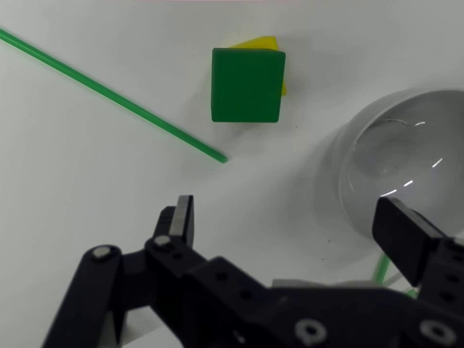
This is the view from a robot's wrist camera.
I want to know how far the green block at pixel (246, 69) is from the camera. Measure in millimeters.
approximately 243 millimeters
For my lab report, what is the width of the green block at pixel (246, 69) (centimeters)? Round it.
approximately 5 centimeters
